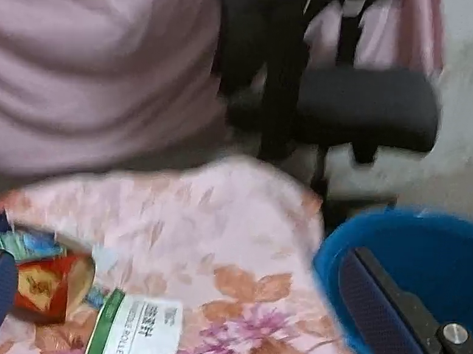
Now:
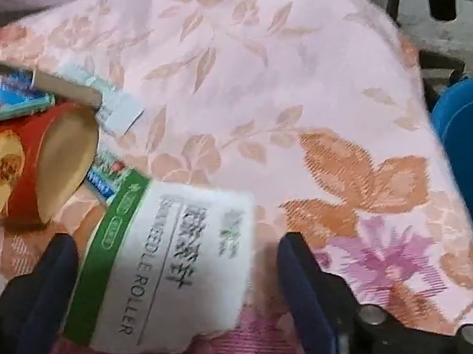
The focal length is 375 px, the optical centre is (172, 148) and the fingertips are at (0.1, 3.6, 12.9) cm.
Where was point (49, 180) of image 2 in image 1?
[70, 294]
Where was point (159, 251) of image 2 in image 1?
[132, 325]
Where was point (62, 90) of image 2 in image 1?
[68, 245]
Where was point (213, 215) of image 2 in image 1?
[161, 309]
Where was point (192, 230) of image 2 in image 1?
[149, 315]
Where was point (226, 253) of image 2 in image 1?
[169, 326]
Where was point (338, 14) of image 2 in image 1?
[244, 191]
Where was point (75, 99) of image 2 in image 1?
[77, 250]
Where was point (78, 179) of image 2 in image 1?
[80, 298]
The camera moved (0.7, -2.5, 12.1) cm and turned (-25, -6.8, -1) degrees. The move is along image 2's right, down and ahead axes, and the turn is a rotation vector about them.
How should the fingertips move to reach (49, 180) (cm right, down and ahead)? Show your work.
Match in image 1: (70, 294)
Lens distortion: too large to triangulate
Depth ≈ 13.9 cm
Right of the camera ≈ -4.8 cm
Down from the camera ≈ 1.2 cm
From the fingertips = (right, down, depth) - fingertips = (-4.8, 1.2, 13.9) - (0.1, 3.6, 12.9) = (-4.9, -2.4, 1.0) cm
If I closed now, would that point be between the fingertips? no
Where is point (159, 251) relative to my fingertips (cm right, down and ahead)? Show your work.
Match in image 1: (132, 325)
Lens distortion: too large to triangulate
Depth ≈ 11.9 cm
Right of the camera ≈ -0.5 cm
Down from the camera ≈ 3.4 cm
From the fingertips = (right, down, depth) - fingertips = (-0.5, 3.4, 11.9) - (0.1, 3.6, 12.9) = (-0.6, -0.2, -1.0) cm
If I closed now, would that point be between the fingertips? yes
